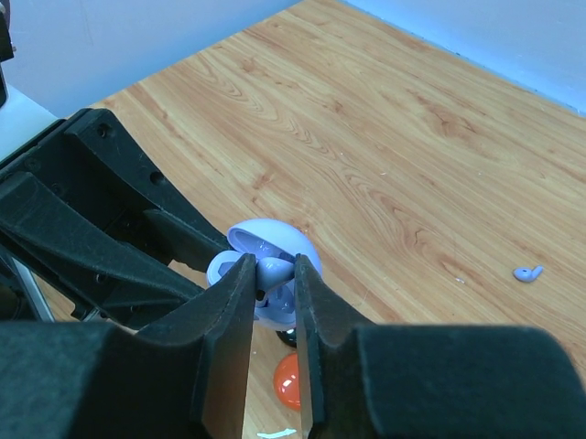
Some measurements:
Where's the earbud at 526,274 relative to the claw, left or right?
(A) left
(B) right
(B)
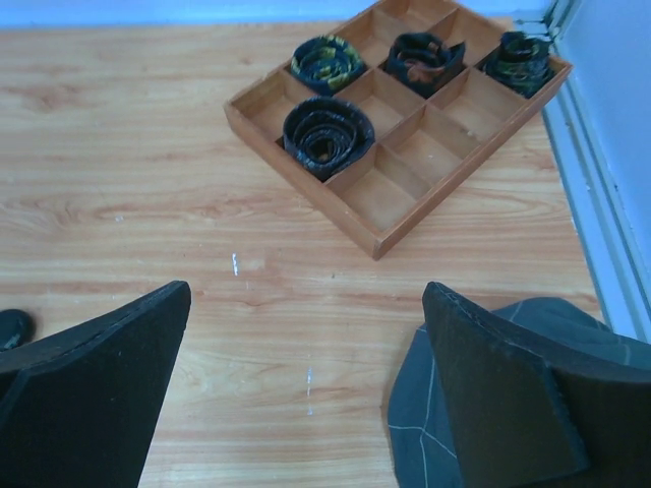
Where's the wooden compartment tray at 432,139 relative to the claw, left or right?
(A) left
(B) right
(B)
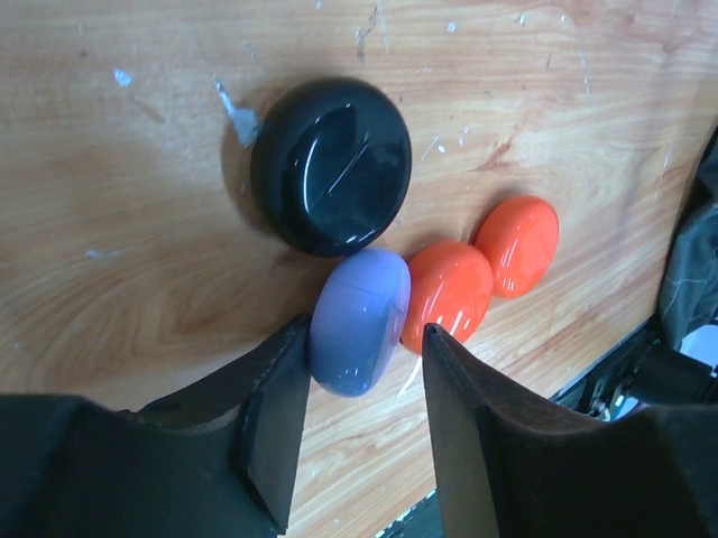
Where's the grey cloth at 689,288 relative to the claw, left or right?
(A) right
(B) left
(A)
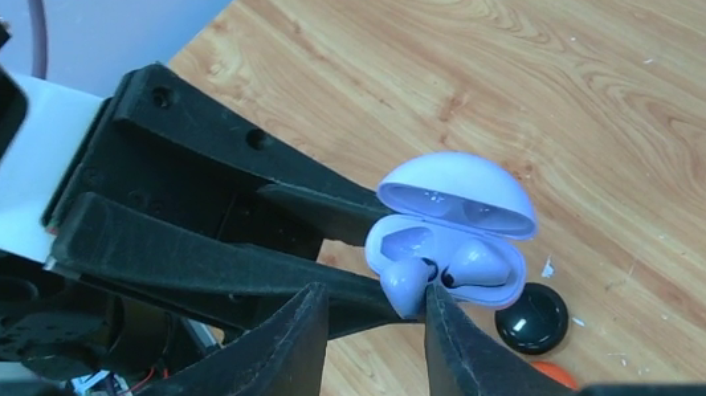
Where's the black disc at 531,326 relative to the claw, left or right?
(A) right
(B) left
(A)
